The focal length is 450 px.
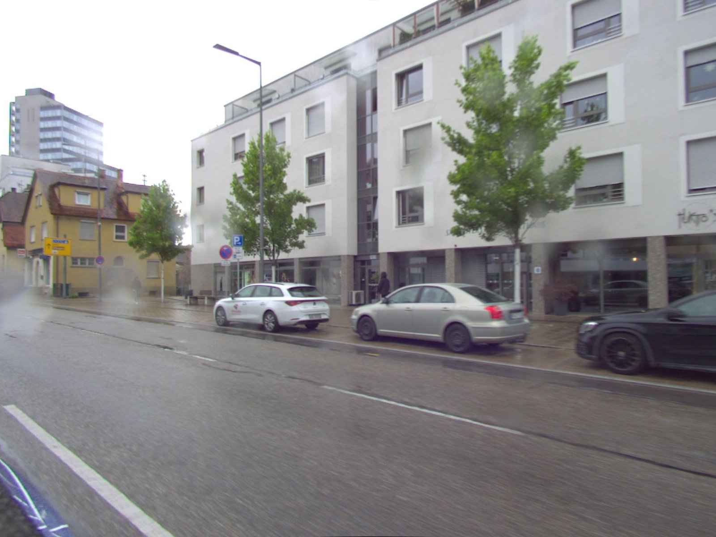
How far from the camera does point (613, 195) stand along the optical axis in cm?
1616

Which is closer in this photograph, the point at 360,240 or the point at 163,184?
the point at 360,240

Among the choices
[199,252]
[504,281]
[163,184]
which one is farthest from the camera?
[199,252]

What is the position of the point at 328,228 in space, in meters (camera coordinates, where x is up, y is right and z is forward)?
(2.28, -1.68, 26.36)

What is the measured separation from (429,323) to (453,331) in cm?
61

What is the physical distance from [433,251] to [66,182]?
36.4 metres

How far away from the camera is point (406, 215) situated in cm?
2272

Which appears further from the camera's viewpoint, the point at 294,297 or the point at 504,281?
the point at 504,281

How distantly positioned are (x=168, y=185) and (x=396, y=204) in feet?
58.9

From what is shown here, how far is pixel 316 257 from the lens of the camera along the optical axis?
27075mm

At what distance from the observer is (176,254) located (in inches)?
1264

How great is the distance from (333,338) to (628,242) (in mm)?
12106

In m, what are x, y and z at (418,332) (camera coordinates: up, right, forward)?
(-1.42, 1.40, 10.15)

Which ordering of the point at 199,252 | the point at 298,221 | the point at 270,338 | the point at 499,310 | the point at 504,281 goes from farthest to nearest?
the point at 199,252 > the point at 298,221 > the point at 504,281 > the point at 270,338 > the point at 499,310

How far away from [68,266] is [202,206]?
495 inches

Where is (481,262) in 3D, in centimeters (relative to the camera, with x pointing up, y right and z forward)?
(24, 578, 2063)

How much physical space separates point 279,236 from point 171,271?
2665 centimetres

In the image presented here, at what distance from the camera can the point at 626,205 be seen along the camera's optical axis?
15.7 m

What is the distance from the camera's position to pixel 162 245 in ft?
100

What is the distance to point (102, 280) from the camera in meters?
40.2

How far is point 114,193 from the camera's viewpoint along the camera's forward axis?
44.0 m

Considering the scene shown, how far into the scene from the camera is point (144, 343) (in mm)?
11013
